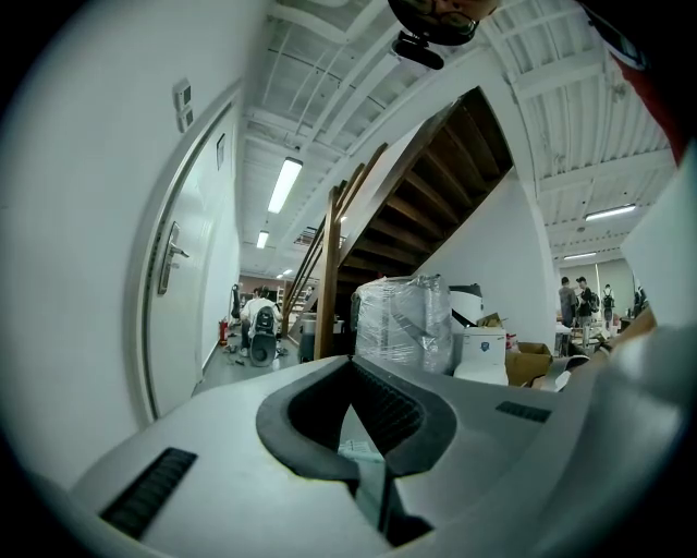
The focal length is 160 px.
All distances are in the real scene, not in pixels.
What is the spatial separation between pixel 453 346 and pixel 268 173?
11.523ft

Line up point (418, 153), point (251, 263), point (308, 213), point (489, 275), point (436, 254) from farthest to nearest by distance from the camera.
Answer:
1. point (251, 263)
2. point (308, 213)
3. point (436, 254)
4. point (489, 275)
5. point (418, 153)

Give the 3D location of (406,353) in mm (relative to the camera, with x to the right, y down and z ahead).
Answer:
(427, 575, 1151)

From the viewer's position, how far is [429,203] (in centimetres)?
186.8

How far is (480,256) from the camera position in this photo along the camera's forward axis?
1.909 meters

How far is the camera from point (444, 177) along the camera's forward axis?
1580 millimetres

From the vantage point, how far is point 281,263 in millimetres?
5059

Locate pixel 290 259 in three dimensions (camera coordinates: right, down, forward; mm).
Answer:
(-1936, -577, 5120)

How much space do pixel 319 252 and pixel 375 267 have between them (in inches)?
36.70

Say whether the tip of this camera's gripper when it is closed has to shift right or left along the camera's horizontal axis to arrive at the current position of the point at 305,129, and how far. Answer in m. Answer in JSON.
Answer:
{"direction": "left", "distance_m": 0.485}

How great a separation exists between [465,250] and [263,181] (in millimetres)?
3532

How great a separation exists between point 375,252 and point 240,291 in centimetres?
483.0

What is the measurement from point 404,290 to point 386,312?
0.766ft

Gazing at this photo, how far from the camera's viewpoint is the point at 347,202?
2114mm

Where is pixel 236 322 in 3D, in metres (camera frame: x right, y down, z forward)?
(-3.473, 1.357, 4.390)

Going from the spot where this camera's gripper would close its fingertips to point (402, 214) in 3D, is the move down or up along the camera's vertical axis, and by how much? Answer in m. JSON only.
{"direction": "up", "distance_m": 0.830}

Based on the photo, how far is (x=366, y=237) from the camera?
2172 millimetres

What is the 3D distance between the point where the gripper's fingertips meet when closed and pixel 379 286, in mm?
1343

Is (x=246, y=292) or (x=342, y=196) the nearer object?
(x=342, y=196)

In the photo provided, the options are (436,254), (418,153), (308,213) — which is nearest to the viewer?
(418,153)

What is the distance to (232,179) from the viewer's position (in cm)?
171.8

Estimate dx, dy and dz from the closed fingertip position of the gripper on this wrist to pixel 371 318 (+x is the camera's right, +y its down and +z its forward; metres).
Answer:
(0.179, 0.304, 1.295)

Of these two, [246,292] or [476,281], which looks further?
[246,292]

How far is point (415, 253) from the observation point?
2.668 m

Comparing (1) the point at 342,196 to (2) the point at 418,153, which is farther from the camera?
(1) the point at 342,196

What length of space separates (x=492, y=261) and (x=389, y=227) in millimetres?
1466

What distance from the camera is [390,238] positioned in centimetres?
229.0
